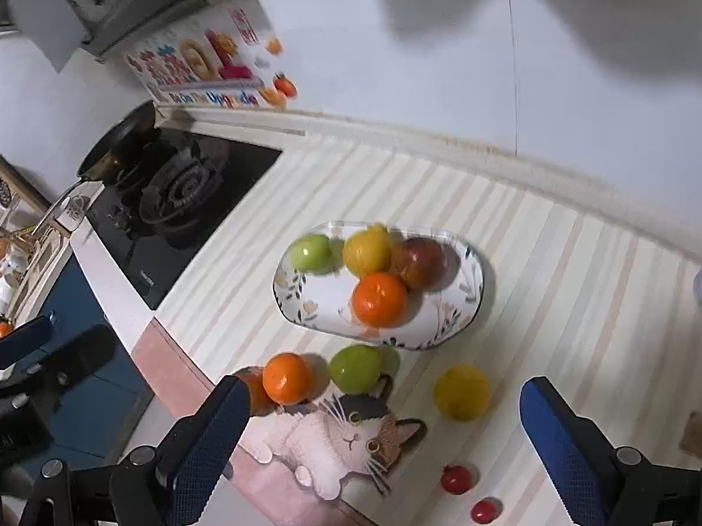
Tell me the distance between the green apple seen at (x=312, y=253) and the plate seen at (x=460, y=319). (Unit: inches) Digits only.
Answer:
7.9
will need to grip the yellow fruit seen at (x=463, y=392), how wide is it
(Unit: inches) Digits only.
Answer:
2.3
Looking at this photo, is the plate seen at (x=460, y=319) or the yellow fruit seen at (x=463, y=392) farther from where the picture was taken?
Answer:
plate
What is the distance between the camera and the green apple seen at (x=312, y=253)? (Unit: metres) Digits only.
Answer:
0.454
